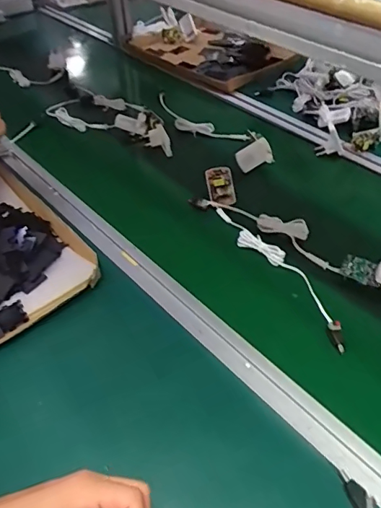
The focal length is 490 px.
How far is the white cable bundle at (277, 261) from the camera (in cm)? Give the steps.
Edges: (217, 208), (343, 341)
Physical span ≈ 24.7 cm
Apparent span = √((343 - 217)² + (341 - 208)²) = 183 px
Distance from the camera = focal length · physical span / apparent span = 490 · 24.7 / 183 = 66.1 cm
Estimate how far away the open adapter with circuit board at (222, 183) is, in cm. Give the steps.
Edges: (219, 166), (226, 204)
Physical span ≈ 6.1 cm
Apparent span = √((226 - 219)² + (204 - 166)²) = 39 px
Distance from the camera = focal length · physical span / apparent span = 490 · 6.1 / 39 = 76.6 cm
